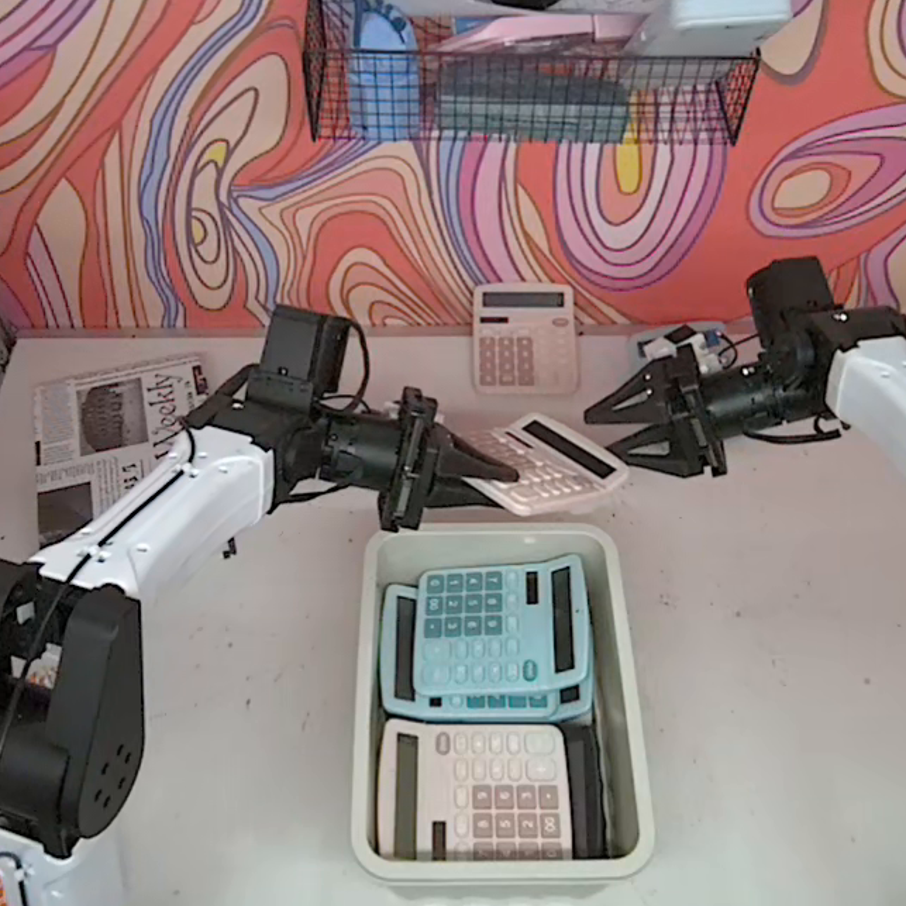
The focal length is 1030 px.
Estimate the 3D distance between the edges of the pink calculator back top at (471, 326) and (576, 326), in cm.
12.4
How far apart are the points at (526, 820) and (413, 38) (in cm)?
61.0
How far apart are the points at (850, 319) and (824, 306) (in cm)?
7.1
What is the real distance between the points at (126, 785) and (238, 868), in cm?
37.3
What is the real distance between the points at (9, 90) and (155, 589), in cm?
68.5
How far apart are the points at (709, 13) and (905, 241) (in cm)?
57.7
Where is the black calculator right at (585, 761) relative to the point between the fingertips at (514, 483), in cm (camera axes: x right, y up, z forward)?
5.5, -21.9, 0.0
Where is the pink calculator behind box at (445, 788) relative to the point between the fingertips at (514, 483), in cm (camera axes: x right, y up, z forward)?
-5.4, -23.4, -1.5
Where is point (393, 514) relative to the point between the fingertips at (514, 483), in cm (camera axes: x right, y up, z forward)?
-9.3, -2.1, -3.9
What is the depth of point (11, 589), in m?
0.507
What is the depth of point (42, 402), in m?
1.110
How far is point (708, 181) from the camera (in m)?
1.123
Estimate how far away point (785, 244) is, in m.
1.176
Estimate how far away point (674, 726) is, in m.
0.923
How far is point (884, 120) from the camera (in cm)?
105.1
